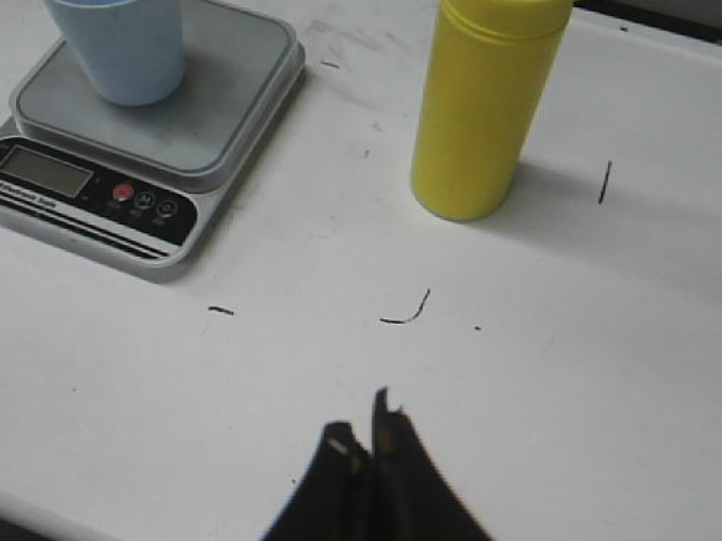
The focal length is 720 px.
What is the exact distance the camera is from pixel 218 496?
35.7cm

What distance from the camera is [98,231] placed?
413 millimetres

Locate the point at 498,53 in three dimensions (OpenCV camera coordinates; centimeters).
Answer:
(6.4, -10.1, 33.6)

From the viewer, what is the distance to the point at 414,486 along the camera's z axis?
3.50 inches

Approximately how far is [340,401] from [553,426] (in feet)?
0.38

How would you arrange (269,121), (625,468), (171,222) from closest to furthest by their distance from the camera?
(625,468) → (171,222) → (269,121)

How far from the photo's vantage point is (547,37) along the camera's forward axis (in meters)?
0.33

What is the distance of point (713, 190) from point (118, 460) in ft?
1.32

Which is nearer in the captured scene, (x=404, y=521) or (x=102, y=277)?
(x=404, y=521)

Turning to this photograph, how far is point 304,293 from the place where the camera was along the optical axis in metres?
0.42

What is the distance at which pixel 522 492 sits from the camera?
1.198ft

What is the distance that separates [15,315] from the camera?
1.325 feet

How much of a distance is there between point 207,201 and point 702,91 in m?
0.36

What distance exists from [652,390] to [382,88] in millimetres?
269

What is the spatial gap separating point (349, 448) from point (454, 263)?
34.4 cm

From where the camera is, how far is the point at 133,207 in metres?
0.42

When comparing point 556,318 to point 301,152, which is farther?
point 301,152

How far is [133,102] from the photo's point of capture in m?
0.43

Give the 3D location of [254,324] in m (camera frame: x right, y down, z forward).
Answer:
(-0.061, 0.031, 0.409)

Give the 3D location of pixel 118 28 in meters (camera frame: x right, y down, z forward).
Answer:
(-0.126, -0.126, 0.376)

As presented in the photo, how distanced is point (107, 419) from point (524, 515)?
0.22 meters

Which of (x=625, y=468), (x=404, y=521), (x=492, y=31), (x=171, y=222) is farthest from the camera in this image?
(x=171, y=222)

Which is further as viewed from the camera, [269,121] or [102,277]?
[269,121]
